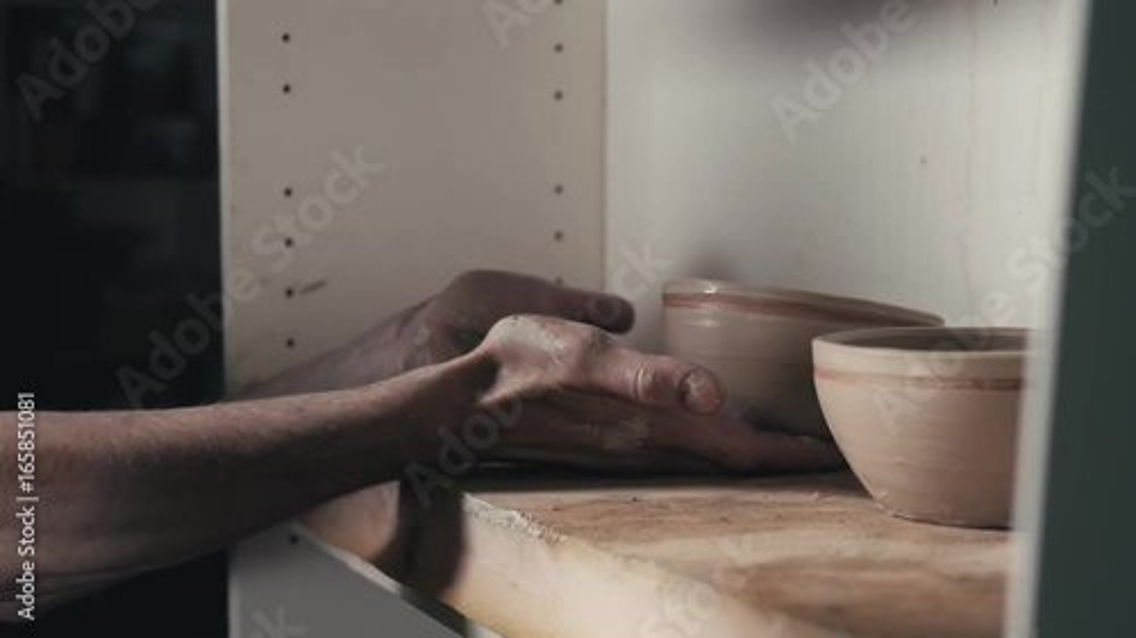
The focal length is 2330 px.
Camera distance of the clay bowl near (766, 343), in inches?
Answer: The camera is 51.0 inches from the clay bowl near (766, 343).
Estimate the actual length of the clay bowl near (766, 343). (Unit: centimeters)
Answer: Best guess, 15.5 centimeters.
